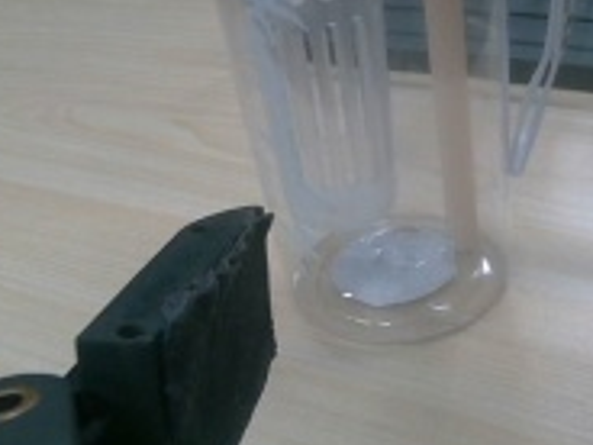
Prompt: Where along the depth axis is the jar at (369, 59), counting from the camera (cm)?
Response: That's 17.6 centimeters.

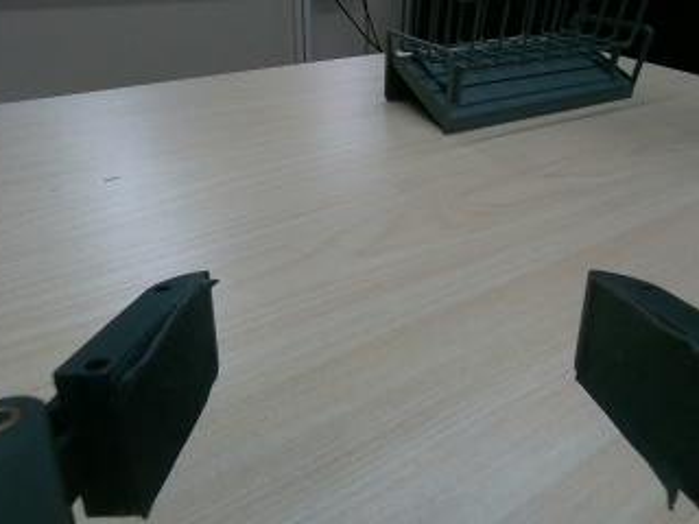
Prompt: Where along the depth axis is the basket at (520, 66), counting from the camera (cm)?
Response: That's 43.9 centimeters.

